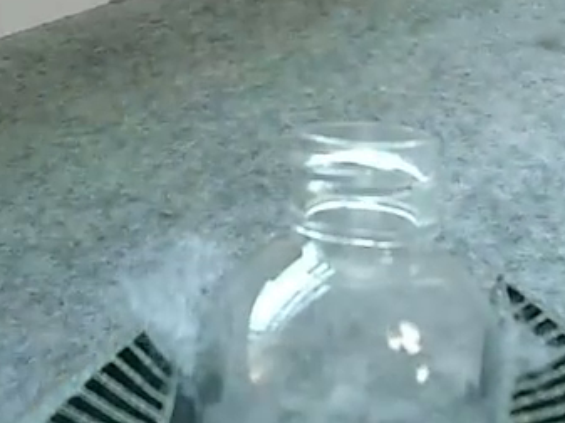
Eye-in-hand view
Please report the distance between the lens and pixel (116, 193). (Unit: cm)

33.2

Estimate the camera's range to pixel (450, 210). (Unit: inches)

12.1

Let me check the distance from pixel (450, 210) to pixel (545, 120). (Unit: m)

0.080

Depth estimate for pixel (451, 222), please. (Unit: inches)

11.9

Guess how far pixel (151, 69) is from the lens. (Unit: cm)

41.0

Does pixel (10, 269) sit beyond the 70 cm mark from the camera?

no

